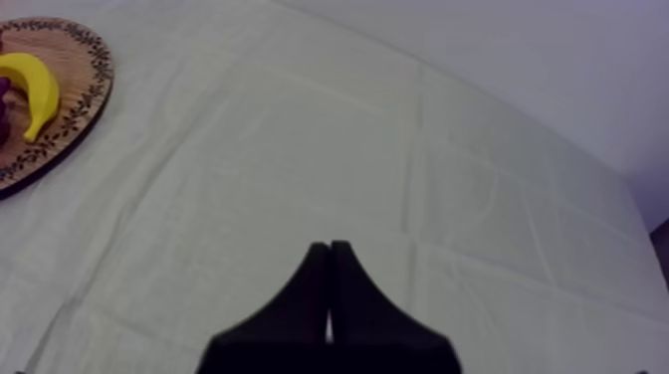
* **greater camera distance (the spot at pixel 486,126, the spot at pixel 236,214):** the spot at pixel 486,126
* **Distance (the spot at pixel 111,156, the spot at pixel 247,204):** 14.4cm
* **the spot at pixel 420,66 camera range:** 59.3cm
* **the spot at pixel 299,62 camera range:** 49.4cm
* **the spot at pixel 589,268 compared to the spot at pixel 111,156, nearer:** the spot at pixel 111,156
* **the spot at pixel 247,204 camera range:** 32.5cm
